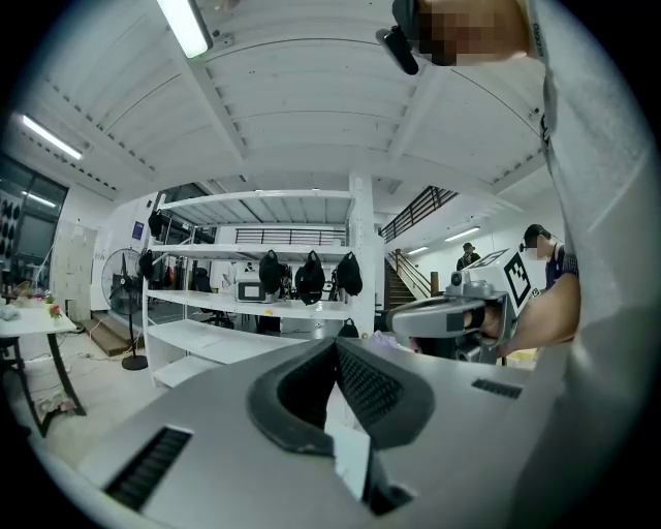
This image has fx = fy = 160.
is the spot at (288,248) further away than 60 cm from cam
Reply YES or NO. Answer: YES
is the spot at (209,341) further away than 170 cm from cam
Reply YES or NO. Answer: NO
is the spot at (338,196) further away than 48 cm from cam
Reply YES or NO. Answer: YES
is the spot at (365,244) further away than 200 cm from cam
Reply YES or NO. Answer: NO
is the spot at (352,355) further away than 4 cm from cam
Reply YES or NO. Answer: YES
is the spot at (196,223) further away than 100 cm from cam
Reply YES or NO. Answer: YES
